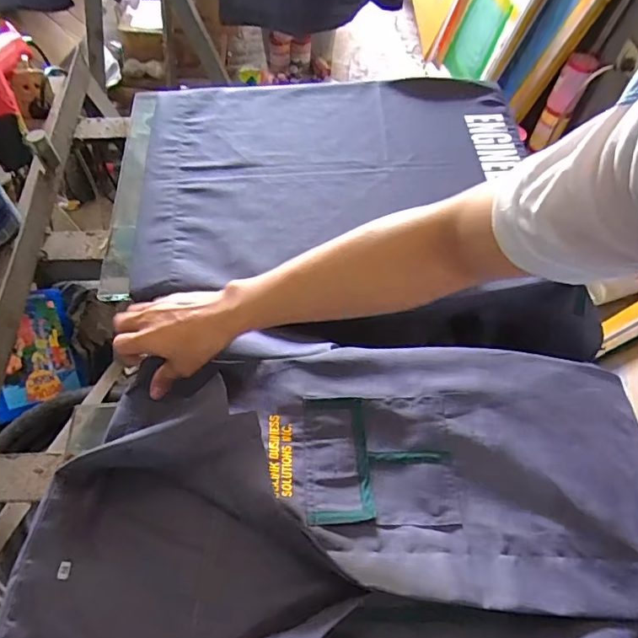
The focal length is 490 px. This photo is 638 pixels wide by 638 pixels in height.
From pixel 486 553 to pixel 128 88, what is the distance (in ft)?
6.453

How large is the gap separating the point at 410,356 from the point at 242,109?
0.495m

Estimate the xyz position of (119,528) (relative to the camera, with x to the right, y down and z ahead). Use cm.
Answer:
(-18.6, 19.3, 45.5)

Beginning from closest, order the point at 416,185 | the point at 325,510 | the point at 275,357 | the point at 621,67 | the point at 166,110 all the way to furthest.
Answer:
the point at 325,510 < the point at 275,357 < the point at 416,185 < the point at 166,110 < the point at 621,67

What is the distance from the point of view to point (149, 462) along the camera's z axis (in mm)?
472

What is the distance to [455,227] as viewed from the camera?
1.301 ft

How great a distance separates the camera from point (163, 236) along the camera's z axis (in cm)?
65.4

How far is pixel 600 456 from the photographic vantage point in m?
0.504

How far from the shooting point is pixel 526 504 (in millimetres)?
481

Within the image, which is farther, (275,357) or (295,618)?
(275,357)

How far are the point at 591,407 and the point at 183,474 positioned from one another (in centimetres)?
43.1

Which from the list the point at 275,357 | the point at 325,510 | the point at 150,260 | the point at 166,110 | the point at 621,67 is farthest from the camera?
the point at 621,67

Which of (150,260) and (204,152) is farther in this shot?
(204,152)

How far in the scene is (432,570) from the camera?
0.439 metres

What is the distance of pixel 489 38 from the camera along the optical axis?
2130 mm

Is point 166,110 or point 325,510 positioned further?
point 166,110

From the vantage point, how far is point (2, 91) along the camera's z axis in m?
0.703

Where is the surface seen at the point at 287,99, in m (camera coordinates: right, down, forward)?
(-0.052, -0.361, 0.806)

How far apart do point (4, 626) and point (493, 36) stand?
2370mm

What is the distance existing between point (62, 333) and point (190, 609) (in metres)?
0.953

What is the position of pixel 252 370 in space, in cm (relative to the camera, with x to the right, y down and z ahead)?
(-7.5, 5.7, 54.8)

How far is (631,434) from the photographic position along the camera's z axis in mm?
528

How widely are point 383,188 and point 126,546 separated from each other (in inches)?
21.42
